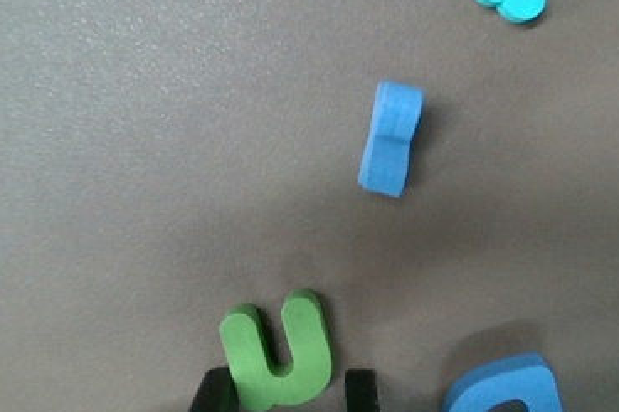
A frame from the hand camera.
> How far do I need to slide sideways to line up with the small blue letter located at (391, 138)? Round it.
Right by 1 in
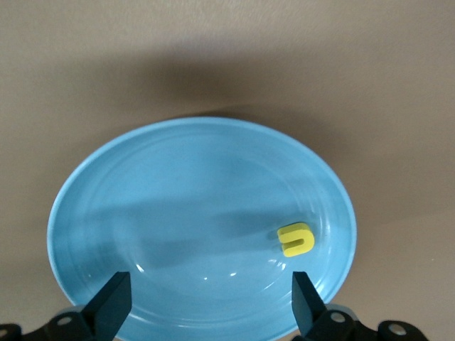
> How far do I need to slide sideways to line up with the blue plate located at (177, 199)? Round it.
Left by 1 in
